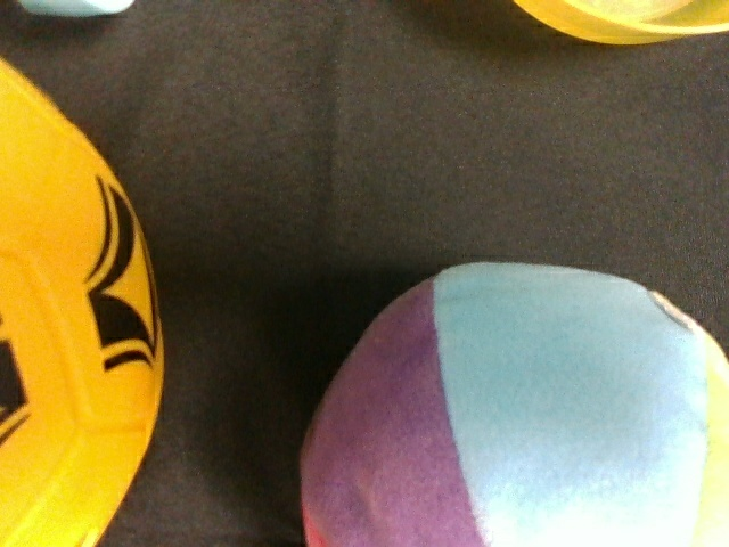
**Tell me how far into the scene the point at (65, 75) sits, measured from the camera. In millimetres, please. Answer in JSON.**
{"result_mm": 218}

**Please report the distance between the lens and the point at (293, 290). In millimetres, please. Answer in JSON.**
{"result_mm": 219}

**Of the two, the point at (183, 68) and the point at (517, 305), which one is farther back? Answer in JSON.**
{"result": "point at (183, 68)"}

